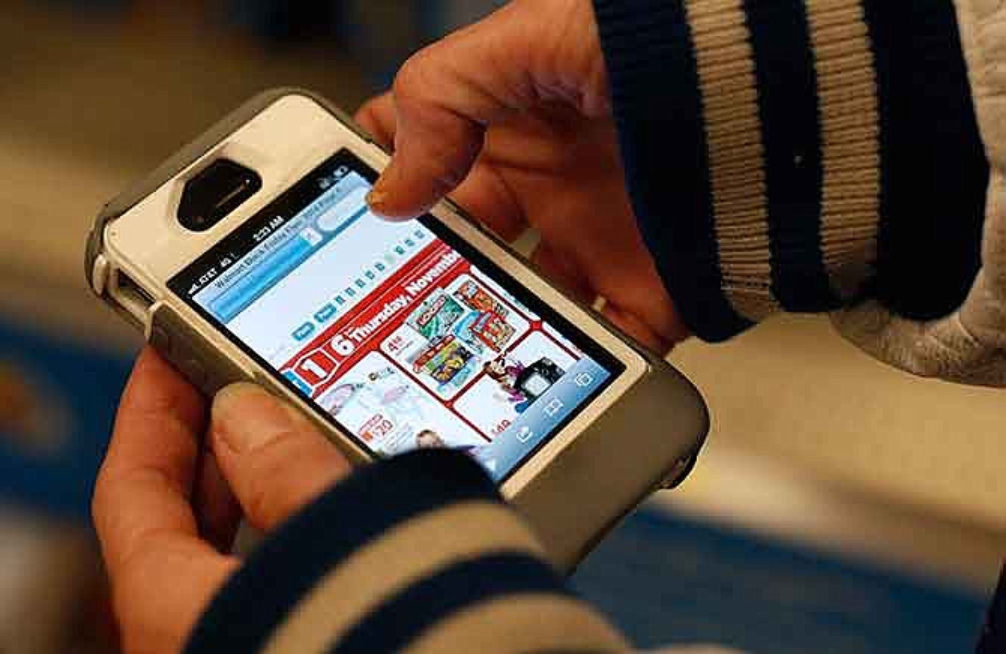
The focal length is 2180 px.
Not the length, the width: how wide is the phone screen near (395, 326) (metres)? Tell me briefly. That'd be about 0.047 meters.
Give me the direct distance from the phone screen near (395, 326) to the rugged phone case near (544, 489). Give it in metres. Tell me briefly. It's about 0.051 meters.
I need the length of the smartphone near (388, 320). Give it in metres. Tell me briefly. It comes to about 0.129 meters.
What's the minimum gripper opening that fits around the smartphone near (388, 320) (metres)? Tell me briefly. 0.054 meters wide.
For real, which is bigger: the phone screen near (395, 326) or the rugged phone case near (544, 489)? Tell me briefly. the rugged phone case
